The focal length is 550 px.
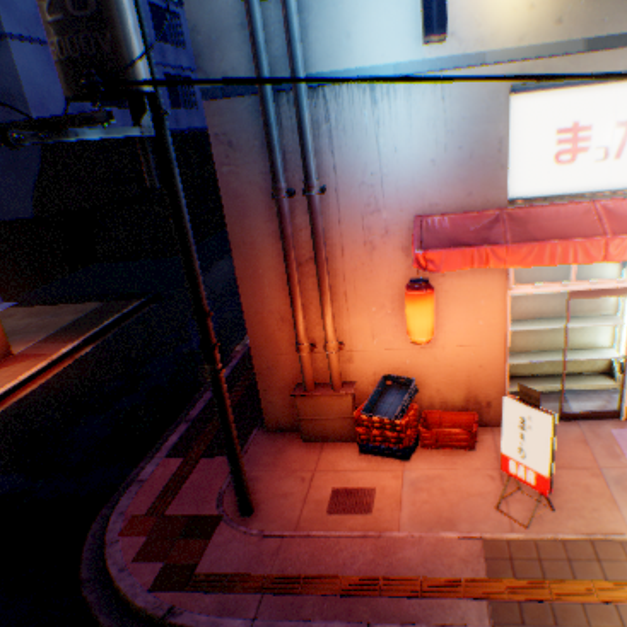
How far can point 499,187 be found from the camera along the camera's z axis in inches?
324

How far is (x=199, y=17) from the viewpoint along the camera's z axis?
329 inches

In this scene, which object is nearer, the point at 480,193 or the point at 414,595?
the point at 414,595

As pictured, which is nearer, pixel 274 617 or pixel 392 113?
pixel 274 617

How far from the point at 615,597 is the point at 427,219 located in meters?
5.59

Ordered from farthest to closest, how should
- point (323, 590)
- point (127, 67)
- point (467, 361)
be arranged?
point (467, 361)
point (323, 590)
point (127, 67)

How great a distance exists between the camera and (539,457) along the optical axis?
6684mm

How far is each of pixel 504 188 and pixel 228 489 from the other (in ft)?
20.8

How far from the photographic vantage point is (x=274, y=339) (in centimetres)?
971

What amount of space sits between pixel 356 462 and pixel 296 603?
306cm

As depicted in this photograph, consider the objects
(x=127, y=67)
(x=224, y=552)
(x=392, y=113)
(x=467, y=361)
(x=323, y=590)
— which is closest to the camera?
(x=127, y=67)

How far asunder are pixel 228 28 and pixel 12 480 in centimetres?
860

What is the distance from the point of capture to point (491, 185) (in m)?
8.23

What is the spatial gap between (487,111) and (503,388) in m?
4.35

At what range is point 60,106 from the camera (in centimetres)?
2154

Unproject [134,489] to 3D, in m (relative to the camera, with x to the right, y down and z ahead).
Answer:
(-2.99, 2.99, 9.10)

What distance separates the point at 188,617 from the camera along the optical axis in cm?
627

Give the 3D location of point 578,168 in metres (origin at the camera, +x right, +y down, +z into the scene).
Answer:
(3.92, -2.09, 8.14)

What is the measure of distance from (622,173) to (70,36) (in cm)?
718

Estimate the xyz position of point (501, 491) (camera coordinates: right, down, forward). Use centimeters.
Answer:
(269, 254, 734)

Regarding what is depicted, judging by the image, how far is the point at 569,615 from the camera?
5469 mm

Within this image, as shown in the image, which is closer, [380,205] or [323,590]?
[323,590]

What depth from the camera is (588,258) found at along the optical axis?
735cm
